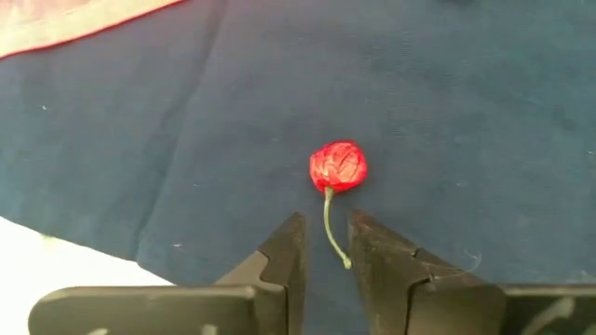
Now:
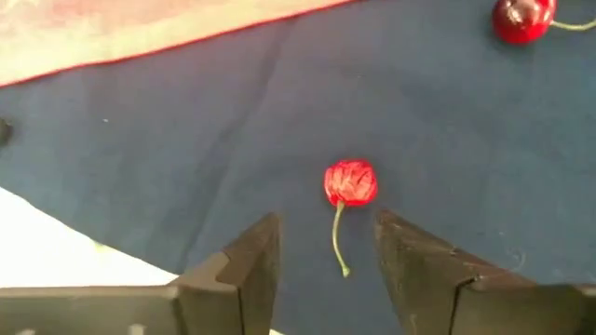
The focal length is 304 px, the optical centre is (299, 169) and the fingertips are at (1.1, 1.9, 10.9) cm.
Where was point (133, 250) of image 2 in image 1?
[81, 240]
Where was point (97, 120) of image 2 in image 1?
[35, 109]
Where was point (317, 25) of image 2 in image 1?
out of view
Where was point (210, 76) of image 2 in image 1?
[152, 52]
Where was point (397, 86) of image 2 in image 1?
[345, 43]
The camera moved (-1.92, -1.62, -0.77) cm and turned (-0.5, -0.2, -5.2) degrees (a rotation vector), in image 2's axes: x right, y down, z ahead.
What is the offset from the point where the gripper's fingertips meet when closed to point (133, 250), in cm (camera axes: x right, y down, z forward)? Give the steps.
In image 1: (81, 240)
Lens distortion: small
Without the rotation = (81, 240) rotated by (0.5, 0.2, 5.2) degrees = (78, 217)
Shift in x = 78 - 133 = -55 px
Pixels from centre = 78 - 299 = -221 px
Depth = (focal length · move right - pixels from centre · move ahead) / shift = (304 · (-1.92) - (-221) · (-0.77)) / (-55) = (-583.68 - 170.17) / (-55) = -753.85 / (-55) = 13.7 cm
Right of the camera = (x - centre x) · depth / focal length = (133 - 299) · 13.7 / 304 = -7.5 cm
Down from the camera = (y - centre y) · depth / focal length = (250 - 169) · 13.7 / 304 = 3.7 cm
Offset = (right, down, depth) - fingertips = (-7.5, 3.7, 13.7) - (1.1, 1.9, 10.9) = (-8.6, 1.8, 2.8) cm
Is that point where the fingertips would close? no
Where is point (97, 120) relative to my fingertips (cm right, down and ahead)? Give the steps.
In image 1: (35, 109)
Lens distortion: small
Without the rotation = (35, 109) rotated by (0.5, 0.2, 5.2) degrees = (43, 83)
Shift in x = 43 - 97 = -54 px
Pixels from centre = 43 - 299 = -256 px
Depth = (focal length · move right - pixels from centre · move ahead) / shift = (304 · (-1.92) - (-256) · (-0.77)) / (-54) = (-583.68 - 197.12) / (-54) = -780.8 / (-54) = 14.5 cm
Right of the camera ≈ -9.8 cm
Down from the camera ≈ -2.4 cm
Offset = (right, down, depth) - fingertips = (-9.8, -2.4, 14.5) - (1.1, 1.9, 10.9) = (-10.9, -4.3, 3.6) cm
Is that point where the fingertips would close? no
